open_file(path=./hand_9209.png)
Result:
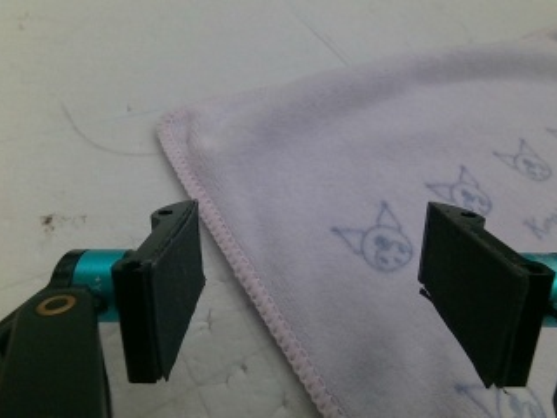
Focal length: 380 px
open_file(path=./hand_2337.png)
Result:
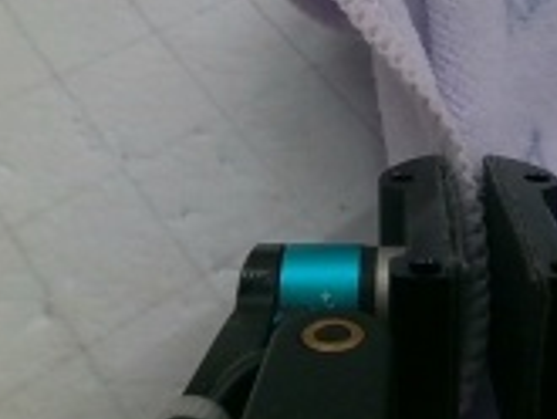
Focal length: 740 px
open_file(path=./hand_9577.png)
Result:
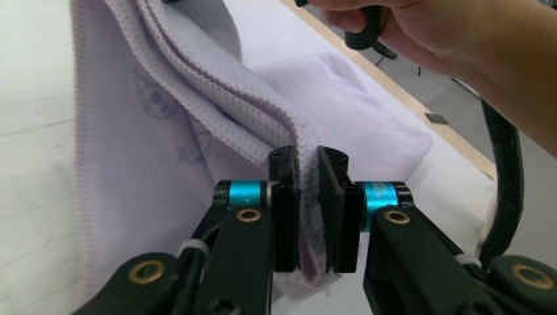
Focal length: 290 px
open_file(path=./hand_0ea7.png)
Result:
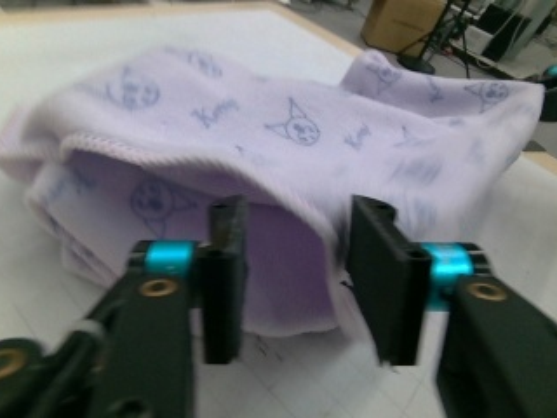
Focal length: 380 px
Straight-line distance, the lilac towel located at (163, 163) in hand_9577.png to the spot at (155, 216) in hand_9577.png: 3.1 cm.
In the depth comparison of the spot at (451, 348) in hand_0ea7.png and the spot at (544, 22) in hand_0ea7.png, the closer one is the spot at (451, 348) in hand_0ea7.png.
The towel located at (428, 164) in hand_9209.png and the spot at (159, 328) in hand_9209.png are 14.6 cm apart.
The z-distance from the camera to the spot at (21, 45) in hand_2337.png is 14.1 cm.
